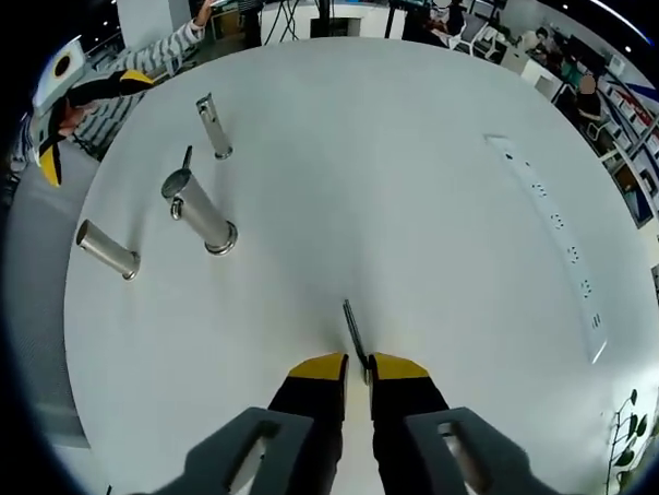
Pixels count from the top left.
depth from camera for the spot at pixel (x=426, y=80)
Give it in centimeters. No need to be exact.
approx. 28 centimeters
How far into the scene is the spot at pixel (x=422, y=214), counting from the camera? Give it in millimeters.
approx. 164 millimeters
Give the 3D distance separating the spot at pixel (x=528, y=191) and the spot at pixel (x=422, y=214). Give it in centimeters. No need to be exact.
approx. 16 centimeters
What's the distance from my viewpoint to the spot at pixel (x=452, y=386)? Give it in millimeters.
approx. 112 millimeters
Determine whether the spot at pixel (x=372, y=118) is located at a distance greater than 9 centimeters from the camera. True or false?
true
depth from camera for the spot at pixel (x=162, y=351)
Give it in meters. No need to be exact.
approx. 0.12 meters
